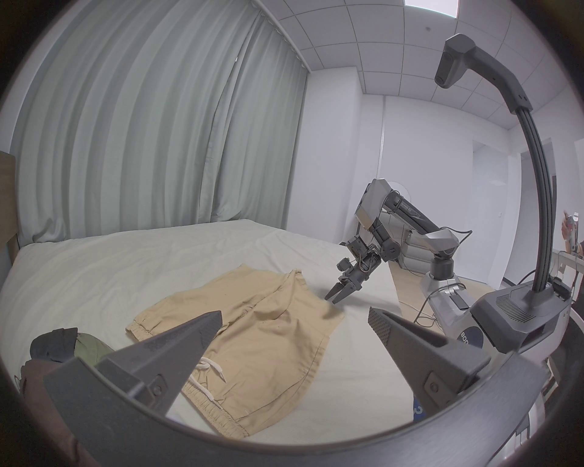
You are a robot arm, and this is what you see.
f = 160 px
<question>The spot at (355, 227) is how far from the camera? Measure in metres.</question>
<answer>Roughly 2.487 metres.</answer>
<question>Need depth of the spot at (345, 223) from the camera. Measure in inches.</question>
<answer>Roughly 100.3 inches.</answer>
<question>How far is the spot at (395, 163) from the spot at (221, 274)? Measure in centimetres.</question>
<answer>Roughly 279.7 centimetres.</answer>
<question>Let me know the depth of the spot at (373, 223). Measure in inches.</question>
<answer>Roughly 17.8 inches.</answer>
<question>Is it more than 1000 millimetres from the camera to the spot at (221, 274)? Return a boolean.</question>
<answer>False</answer>
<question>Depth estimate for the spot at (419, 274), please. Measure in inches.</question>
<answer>Roughly 77.2 inches.</answer>
